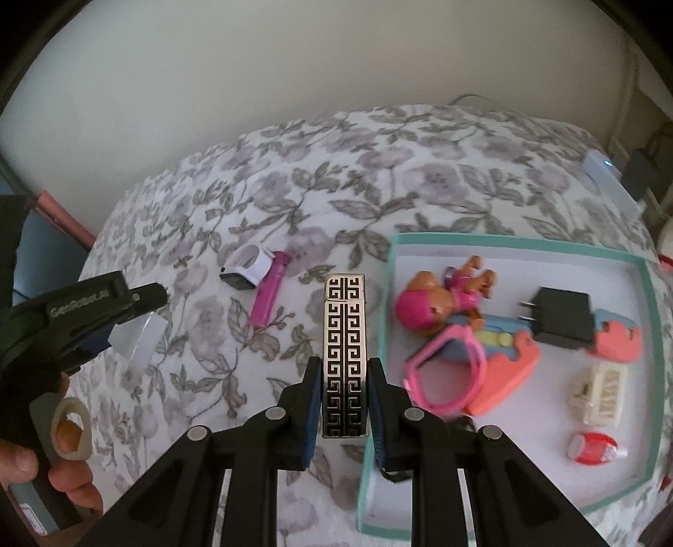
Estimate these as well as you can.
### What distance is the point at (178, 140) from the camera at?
477 mm

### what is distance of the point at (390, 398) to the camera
85 mm

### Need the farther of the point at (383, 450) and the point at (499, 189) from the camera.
the point at (499, 189)

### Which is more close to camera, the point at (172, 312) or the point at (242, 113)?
the point at (172, 312)

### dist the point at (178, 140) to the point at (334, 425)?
722 mm

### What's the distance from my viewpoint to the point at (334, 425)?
102 mm

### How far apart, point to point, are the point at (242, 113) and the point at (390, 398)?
587 mm

